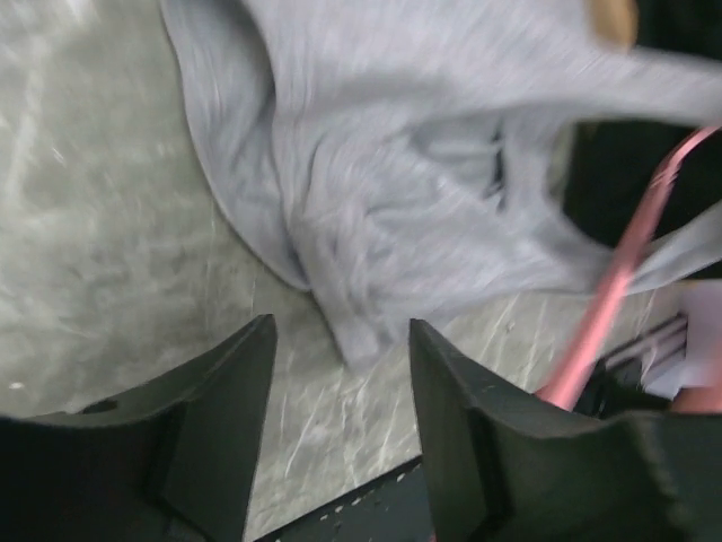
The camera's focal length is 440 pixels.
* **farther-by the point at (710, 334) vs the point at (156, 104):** 18 inches.
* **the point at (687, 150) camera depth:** 13 inches.
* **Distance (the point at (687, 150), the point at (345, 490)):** 14 inches.
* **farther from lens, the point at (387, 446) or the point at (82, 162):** The point at (387, 446).
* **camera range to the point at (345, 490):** 11 inches.
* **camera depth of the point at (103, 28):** 7 inches.
